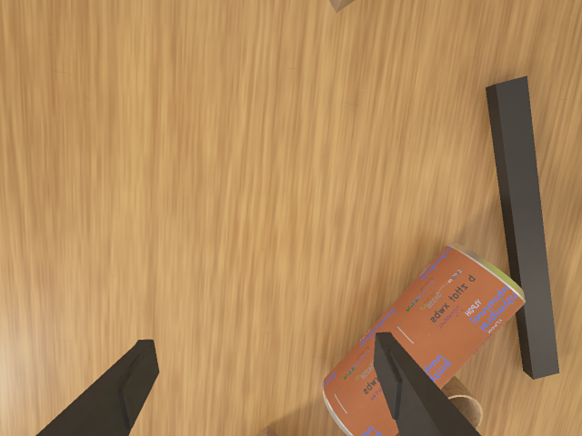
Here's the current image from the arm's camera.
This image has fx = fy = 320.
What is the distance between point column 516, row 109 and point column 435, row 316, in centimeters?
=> 13.9 centimetres
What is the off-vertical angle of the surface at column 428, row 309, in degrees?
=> 36°
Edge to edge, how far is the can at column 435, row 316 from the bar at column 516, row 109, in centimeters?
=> 2.0 centimetres
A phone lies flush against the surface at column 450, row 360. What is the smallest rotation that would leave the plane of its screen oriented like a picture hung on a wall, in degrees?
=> 83°
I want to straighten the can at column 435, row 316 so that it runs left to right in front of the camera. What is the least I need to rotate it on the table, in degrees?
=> 51°
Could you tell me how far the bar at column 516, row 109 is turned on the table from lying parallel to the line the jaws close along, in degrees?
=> 77°
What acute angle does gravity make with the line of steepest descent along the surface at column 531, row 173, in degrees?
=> 90°
